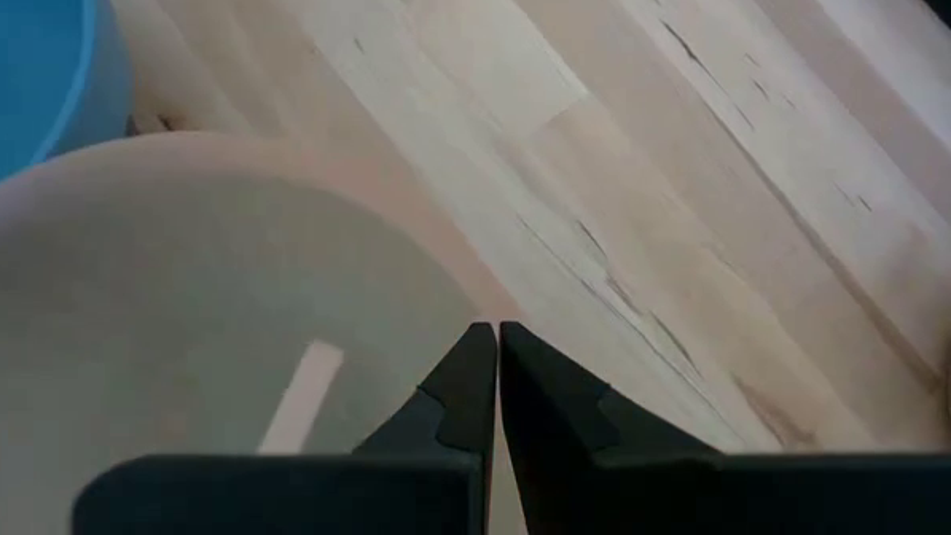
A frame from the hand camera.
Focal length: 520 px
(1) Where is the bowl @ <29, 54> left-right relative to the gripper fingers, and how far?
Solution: Probably 16.7 centimetres to the left.
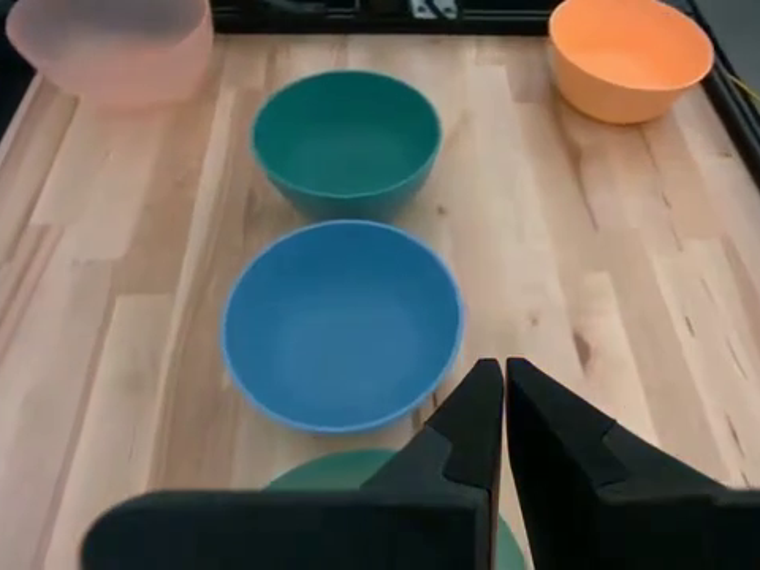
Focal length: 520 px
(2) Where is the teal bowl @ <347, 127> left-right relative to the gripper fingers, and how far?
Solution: Probably 10.5 centimetres to the left.
